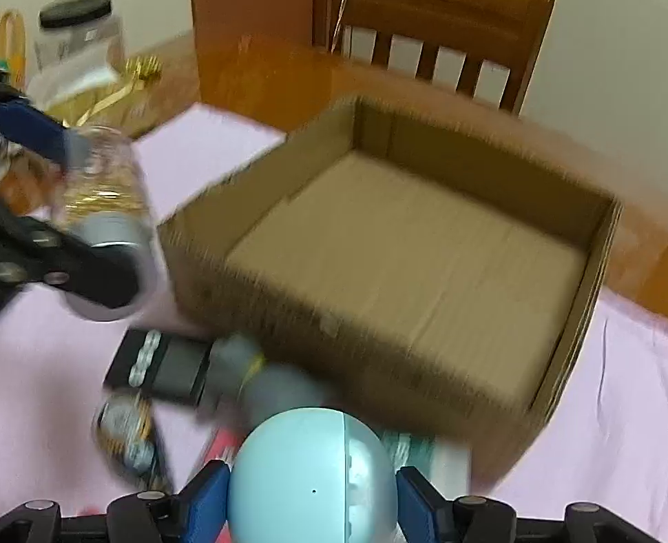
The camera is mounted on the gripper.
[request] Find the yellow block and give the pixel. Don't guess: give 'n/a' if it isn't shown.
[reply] n/a
